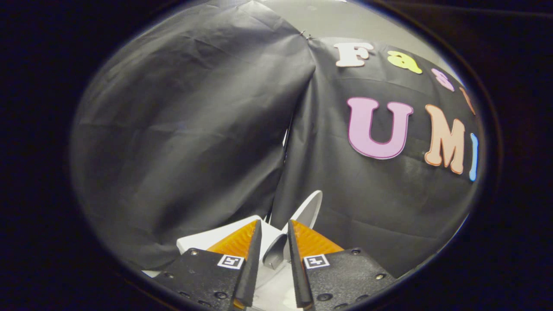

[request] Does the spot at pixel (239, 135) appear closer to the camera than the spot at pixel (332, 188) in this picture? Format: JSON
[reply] {"answer": true}
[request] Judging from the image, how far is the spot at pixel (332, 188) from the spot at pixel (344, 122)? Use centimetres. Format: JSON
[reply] {"answer_cm": 34.2}
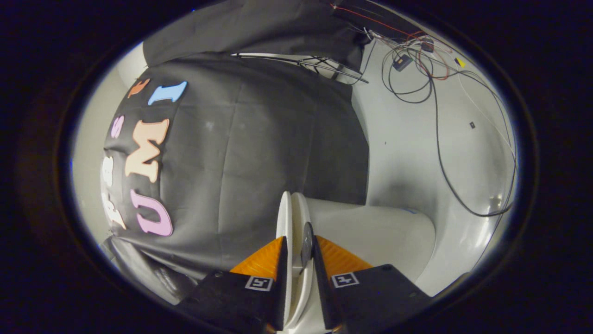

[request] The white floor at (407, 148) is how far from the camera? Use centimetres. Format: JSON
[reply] {"answer_cm": 34.0}
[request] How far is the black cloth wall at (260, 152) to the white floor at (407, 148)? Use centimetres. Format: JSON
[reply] {"answer_cm": 47.3}
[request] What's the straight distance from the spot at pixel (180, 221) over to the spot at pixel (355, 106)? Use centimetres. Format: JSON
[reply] {"answer_cm": 106.9}
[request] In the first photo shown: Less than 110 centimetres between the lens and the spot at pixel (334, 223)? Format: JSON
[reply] {"answer": true}
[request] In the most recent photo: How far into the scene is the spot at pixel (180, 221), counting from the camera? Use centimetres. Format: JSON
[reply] {"answer_cm": 50.8}
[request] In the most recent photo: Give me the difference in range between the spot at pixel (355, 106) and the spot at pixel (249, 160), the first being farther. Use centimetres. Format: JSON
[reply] {"answer_cm": 11.9}
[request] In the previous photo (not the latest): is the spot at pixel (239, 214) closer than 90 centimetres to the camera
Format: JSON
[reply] {"answer": true}
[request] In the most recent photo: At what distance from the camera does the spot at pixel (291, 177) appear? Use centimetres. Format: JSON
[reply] {"answer_cm": 51.4}
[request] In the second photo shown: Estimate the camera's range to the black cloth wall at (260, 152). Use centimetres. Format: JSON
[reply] {"answer_cm": 50.3}
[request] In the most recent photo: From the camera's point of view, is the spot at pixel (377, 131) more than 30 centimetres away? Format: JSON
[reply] {"answer": true}
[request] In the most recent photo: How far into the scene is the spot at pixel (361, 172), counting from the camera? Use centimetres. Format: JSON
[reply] {"answer_cm": 51.4}
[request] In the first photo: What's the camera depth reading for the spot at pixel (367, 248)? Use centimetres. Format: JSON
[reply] {"answer_cm": 37.6}
